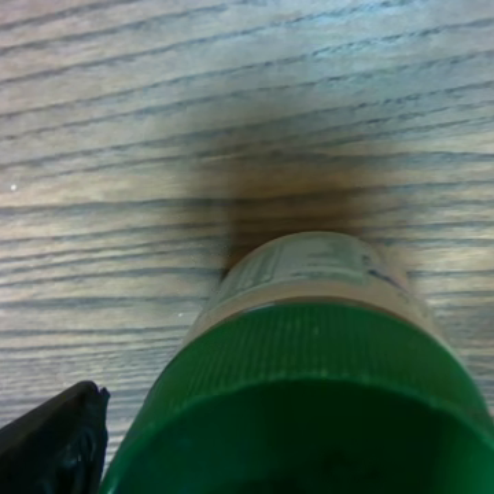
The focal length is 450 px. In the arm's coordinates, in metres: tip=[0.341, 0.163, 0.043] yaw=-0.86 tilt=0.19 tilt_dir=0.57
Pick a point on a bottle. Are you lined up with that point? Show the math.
Bottle: pixel (319, 371)
Where the gripper would land: (310, 316)
Error right in the image ≈ -0.001 m
Error up in the image ≈ 0.027 m (as if seen from straight overhead; perspective puts the point's pixel below the landing spot)
Image right, in the arm's axes = (cos(yaw), sin(yaw)) = (cos(-0.86), sin(-0.86)) = (0.652, -0.758)
Image up, in the arm's axes = (-sin(yaw), cos(yaw)) = (0.758, 0.652)
Move = error right × image right + error up × image up = -0.001 × (0.652, -0.758) + 0.027 × (0.758, 0.652) = (0.020, 0.018) m
Goal = tip + move = (0.341, 0.163) + (0.020, 0.018) = (0.361, 0.181) m
Length of the move = √(0.020² + 0.018²) = 0.027 m
Lined up (within 0.02 m)? 0.027 ≥ 0.02, so no
